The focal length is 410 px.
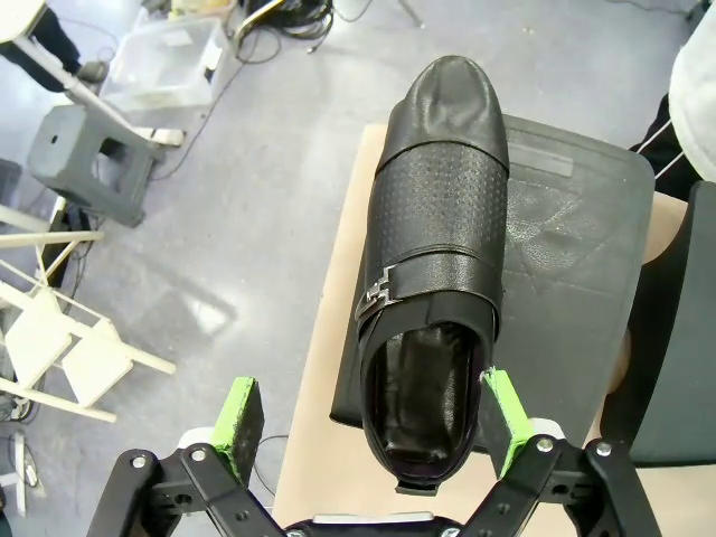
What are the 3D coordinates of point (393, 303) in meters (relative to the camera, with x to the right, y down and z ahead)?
(0.018, 0.016, 0.207)

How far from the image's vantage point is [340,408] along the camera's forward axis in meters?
0.304

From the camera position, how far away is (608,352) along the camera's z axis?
263 millimetres

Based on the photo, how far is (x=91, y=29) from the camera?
1.756 metres

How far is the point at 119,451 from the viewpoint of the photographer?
4.307 feet

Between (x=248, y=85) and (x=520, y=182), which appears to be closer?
(x=520, y=182)

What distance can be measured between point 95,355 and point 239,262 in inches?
24.46

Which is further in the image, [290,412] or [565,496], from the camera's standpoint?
[290,412]

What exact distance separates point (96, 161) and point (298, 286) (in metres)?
1.131

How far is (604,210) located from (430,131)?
14.2 cm

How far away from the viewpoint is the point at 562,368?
27.2 cm

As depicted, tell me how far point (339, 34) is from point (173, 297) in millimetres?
1234

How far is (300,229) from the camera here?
1346mm

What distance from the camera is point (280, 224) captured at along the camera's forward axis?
1.358 metres

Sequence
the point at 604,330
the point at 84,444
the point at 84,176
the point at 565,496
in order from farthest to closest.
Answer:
1. the point at 84,444
2. the point at 84,176
3. the point at 604,330
4. the point at 565,496

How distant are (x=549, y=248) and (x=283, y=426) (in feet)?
3.863

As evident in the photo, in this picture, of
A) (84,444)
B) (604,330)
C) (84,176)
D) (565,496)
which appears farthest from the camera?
(84,444)

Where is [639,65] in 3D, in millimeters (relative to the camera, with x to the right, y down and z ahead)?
(1213, -894, 1265)

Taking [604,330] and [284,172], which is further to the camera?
[284,172]

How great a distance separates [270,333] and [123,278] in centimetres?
67.3

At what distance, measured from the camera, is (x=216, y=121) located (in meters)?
1.472

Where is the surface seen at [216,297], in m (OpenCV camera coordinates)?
(-0.490, 0.083, 1.348)

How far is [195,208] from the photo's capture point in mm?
1418
